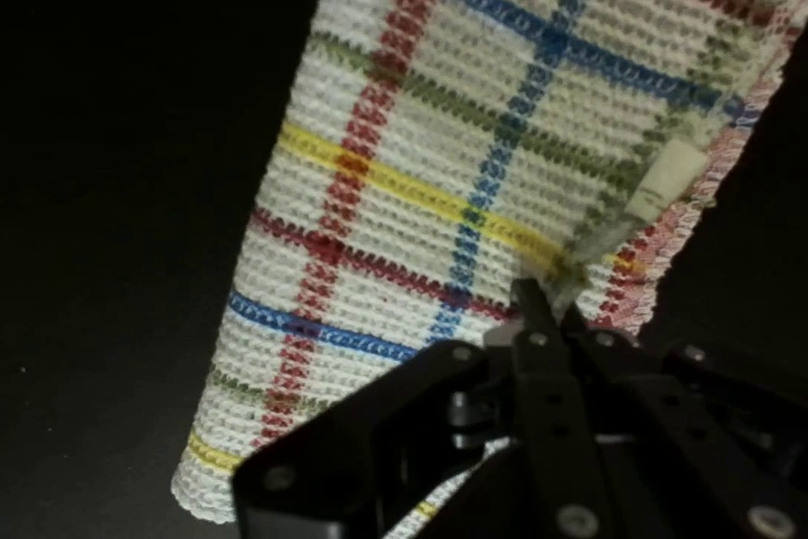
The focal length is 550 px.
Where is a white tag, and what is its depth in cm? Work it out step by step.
Pixel: (678, 165)
Edge pixels: (640, 217), (693, 145)
Apparent span = sqrt((693 - 640)^2 + (217 - 145)^2) = 89 px
True span: about 2.8 cm
Distance from the camera = focal length * true span / apparent span = 550 * 2.8 / 89 = 17.3 cm
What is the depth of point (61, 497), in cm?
23.3
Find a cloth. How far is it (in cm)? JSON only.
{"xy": [486, 113], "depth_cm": 16.8}
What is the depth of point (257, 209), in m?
0.173
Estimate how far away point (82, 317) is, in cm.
21.1
